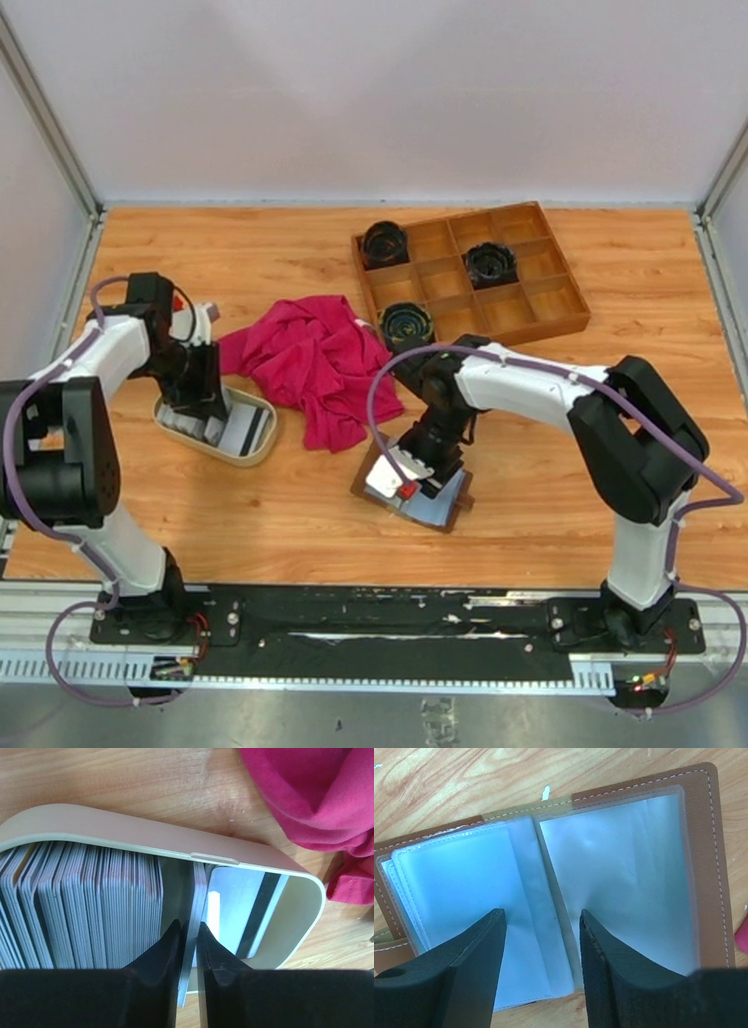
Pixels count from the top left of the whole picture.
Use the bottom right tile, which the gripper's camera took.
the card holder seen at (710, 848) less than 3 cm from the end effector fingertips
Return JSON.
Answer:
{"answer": false}
